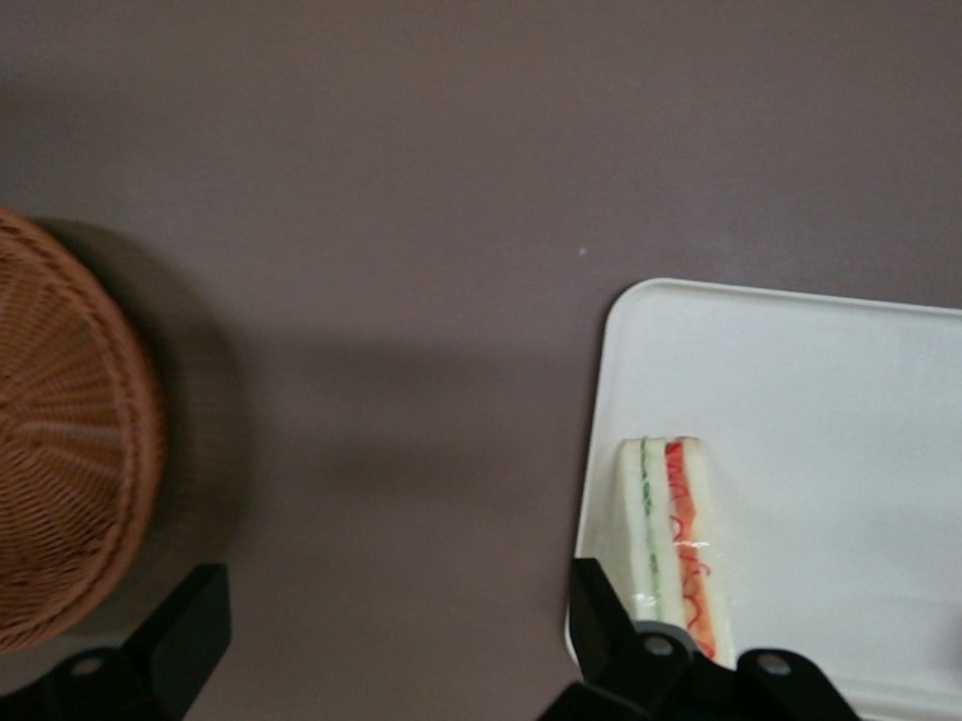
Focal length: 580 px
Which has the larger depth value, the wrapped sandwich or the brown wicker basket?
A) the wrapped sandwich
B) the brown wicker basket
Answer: B
